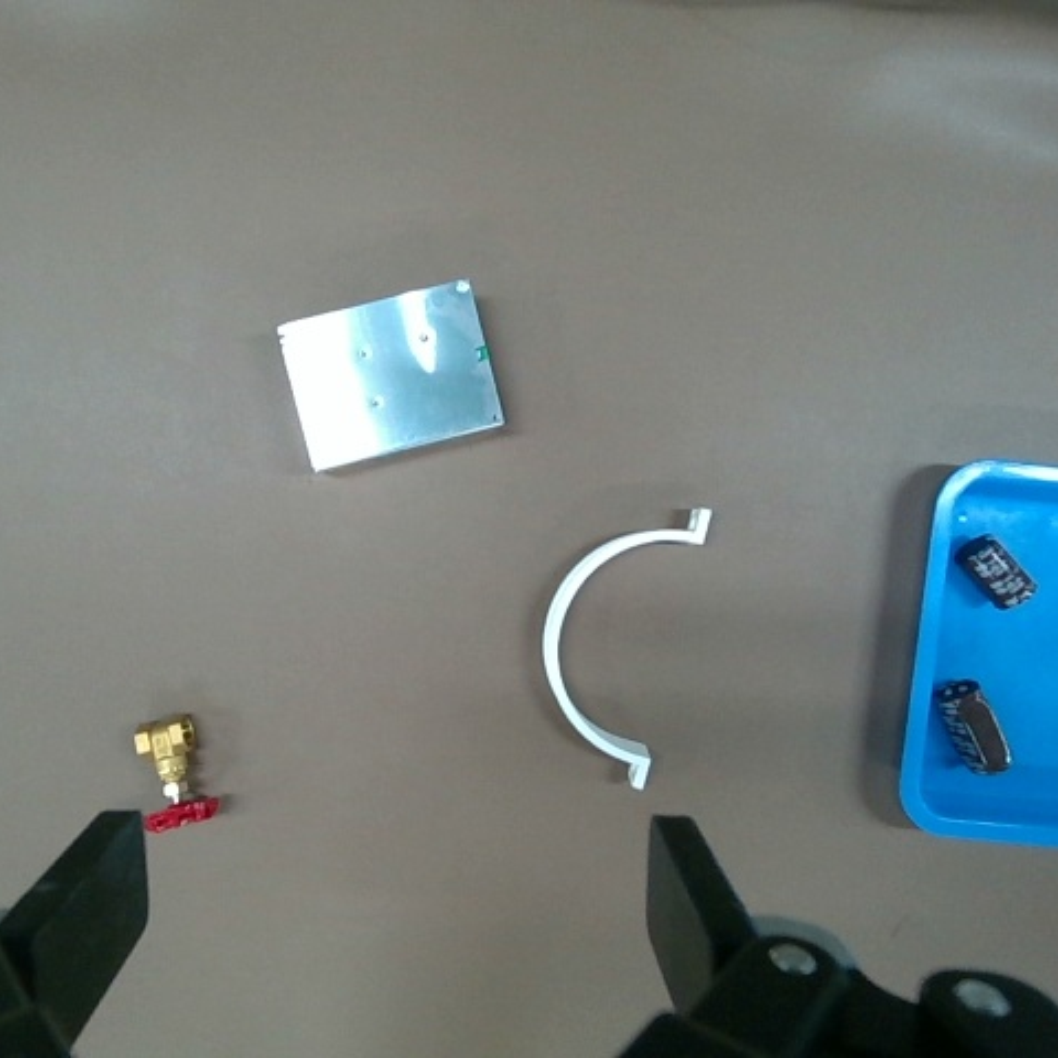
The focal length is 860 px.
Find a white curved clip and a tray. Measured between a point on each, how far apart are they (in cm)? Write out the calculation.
White curved clip: pixel (627, 750), depth ~ 59.0 cm
Tray: pixel (1056, 662), depth ~ 61.4 cm
Offset in the image plane ~ 32.3 cm
Depth offset = 61.4 - 59.0 = 2.4 cm
Total distance = sqrt(offset in the image plane**2 + depth offset**2) = sqrt(32.3**2 + 2.4**2) = 32.4 cm
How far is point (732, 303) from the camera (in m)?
0.601
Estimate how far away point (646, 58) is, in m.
0.593
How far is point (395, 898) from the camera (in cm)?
61.7
